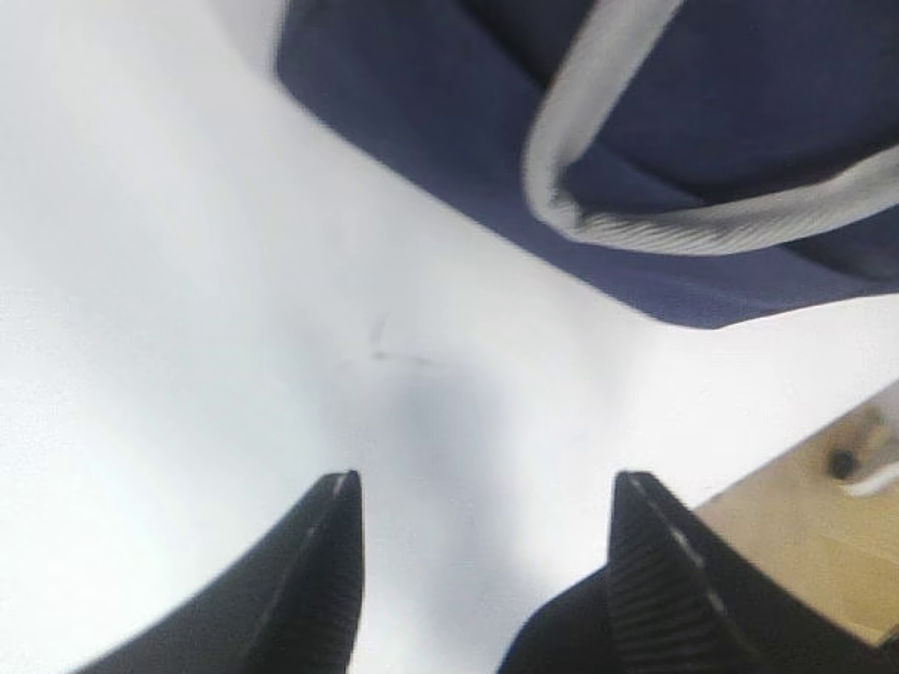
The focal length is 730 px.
gripper lateral delta to the bag at (x=736, y=162): right: 80 mm
Camera frame vertical offset sign from the gripper's centerline for the bag at (x=736, y=162): up
jaw tips to the bag at (x=736, y=162) forward along the gripper's pointing direction: 136 mm
